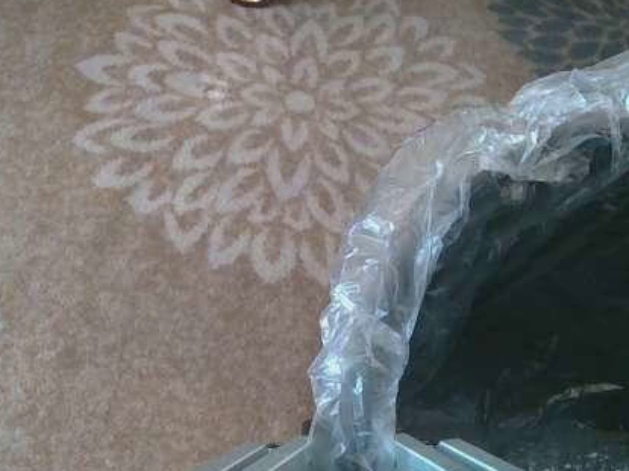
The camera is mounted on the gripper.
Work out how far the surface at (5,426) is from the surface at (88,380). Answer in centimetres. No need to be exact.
7 cm
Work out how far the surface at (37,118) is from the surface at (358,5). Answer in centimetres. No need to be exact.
40 cm
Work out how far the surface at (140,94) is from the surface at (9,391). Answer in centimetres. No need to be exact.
33 cm
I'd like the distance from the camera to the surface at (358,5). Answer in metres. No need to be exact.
0.76 m
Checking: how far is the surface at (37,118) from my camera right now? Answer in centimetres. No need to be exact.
59 cm
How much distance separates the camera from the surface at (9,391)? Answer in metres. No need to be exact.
0.45 m
